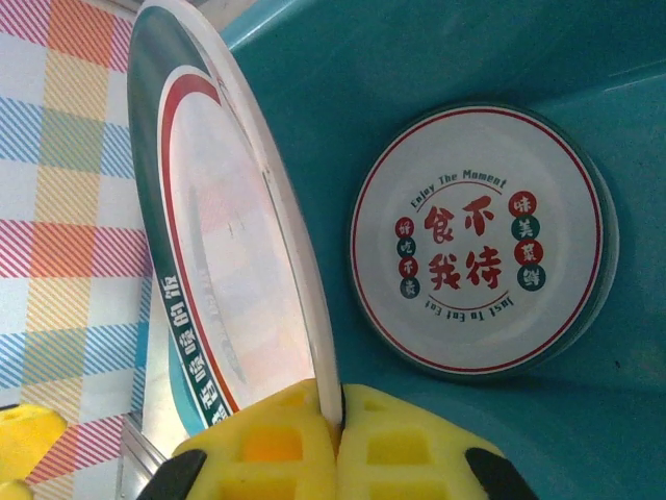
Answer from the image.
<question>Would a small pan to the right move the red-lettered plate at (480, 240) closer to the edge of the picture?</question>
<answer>No</answer>
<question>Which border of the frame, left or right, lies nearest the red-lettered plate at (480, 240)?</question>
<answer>Right</answer>
